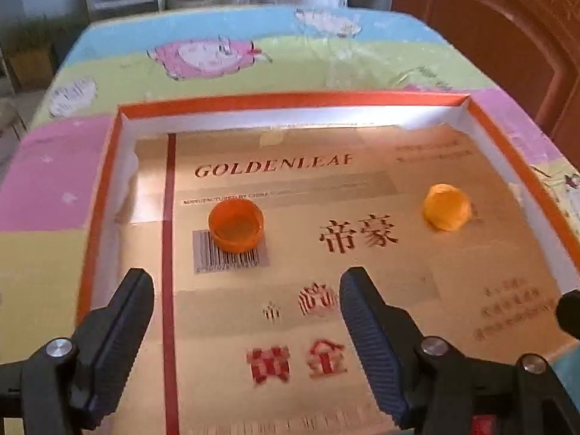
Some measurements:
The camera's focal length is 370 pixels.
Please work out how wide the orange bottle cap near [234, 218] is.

30 mm.

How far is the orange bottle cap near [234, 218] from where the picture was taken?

200 mm.

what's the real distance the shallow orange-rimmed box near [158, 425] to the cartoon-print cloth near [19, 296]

107 mm.

